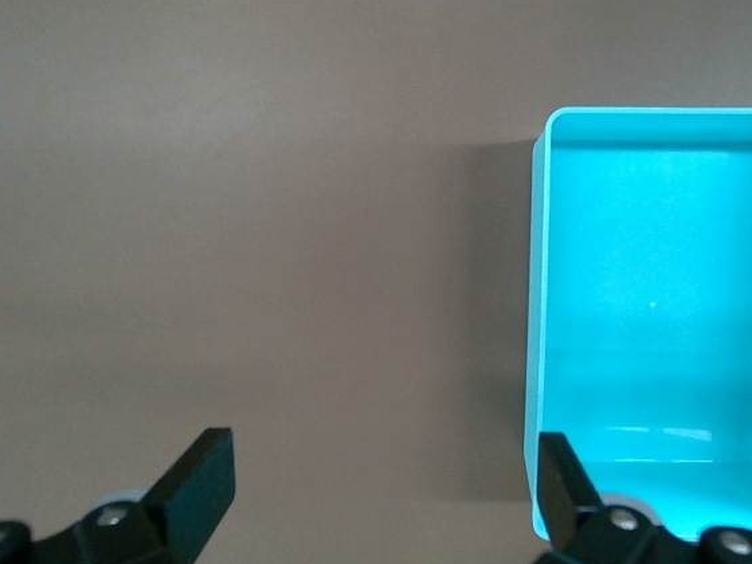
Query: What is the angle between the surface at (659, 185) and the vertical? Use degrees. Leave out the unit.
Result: 90
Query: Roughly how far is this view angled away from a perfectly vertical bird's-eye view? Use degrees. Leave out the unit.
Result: 11
